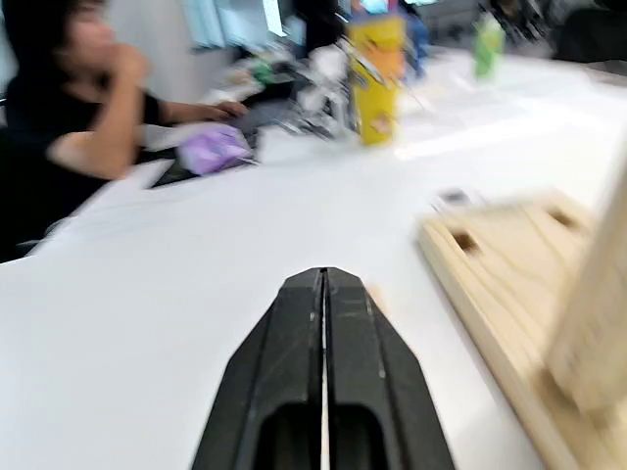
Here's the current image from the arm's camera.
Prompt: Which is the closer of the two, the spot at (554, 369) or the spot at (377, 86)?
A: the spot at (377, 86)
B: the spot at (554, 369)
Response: B

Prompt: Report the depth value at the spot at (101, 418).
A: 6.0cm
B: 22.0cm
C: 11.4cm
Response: B

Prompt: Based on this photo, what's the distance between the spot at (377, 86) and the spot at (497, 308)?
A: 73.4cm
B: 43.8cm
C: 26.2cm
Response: B

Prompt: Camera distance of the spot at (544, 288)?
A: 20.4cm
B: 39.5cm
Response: A

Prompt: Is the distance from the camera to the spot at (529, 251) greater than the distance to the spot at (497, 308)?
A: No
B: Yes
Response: B

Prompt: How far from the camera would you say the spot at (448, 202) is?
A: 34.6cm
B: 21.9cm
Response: A

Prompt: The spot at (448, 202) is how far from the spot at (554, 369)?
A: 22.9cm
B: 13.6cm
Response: A

